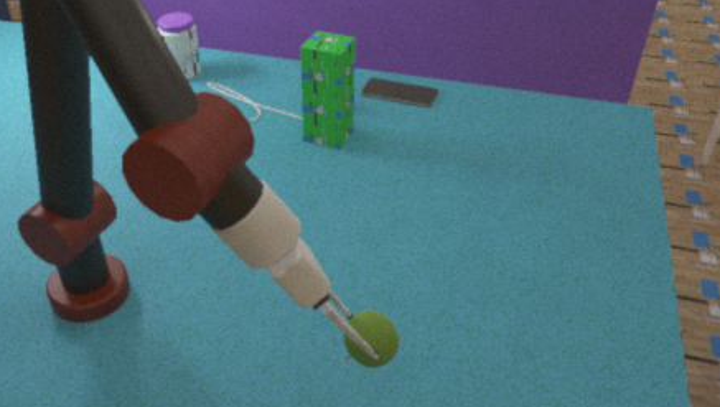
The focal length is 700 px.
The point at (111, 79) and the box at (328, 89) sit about 0.65m from each other.
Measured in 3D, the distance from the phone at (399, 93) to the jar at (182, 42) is 0.47m.
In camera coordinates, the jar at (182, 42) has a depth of 1.44m.
